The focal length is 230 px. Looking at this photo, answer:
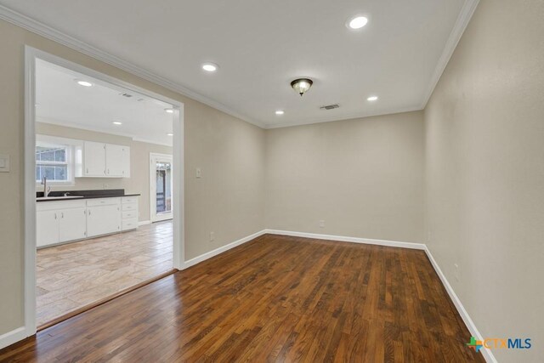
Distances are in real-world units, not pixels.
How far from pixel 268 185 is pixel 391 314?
11.9 feet

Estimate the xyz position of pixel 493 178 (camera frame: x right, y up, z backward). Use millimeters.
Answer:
(1386, 16, -1429)

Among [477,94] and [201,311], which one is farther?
[201,311]

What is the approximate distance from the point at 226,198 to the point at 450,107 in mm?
3360

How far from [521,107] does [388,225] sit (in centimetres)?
343

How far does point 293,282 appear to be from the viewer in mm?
2797

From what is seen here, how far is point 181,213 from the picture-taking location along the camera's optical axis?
318 cm

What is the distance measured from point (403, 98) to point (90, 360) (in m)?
4.63

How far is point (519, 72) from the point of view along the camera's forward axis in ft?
3.77

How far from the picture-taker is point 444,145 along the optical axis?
2.52 m

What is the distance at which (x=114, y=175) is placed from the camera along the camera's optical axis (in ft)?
19.4

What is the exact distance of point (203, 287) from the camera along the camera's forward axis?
2.65 meters

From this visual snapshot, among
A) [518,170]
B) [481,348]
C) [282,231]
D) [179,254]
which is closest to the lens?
[518,170]

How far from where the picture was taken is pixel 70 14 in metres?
1.77

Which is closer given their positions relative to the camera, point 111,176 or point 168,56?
point 168,56

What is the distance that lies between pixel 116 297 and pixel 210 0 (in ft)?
9.56

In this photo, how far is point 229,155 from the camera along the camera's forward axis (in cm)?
420

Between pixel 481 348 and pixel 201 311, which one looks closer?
pixel 481 348

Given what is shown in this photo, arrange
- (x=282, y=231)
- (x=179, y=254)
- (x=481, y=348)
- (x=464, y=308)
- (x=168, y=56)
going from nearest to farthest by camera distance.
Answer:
(x=481, y=348) → (x=464, y=308) → (x=168, y=56) → (x=179, y=254) → (x=282, y=231)

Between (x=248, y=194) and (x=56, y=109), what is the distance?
382cm

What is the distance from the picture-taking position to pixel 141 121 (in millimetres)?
4961

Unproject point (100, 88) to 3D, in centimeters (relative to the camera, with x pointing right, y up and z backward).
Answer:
(-243, 132, -324)

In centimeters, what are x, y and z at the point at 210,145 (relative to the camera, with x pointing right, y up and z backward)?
(-100, 58, -372)
